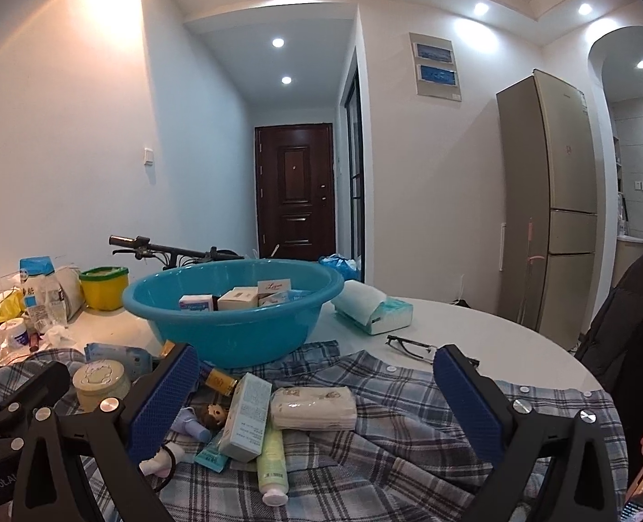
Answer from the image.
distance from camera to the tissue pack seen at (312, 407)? 22.0 cm
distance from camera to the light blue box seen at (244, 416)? 19.8 cm
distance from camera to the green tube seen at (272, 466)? 16.6 cm
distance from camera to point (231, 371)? 32.4 cm
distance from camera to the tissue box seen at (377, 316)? 43.0 cm
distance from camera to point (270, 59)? 226.9 cm
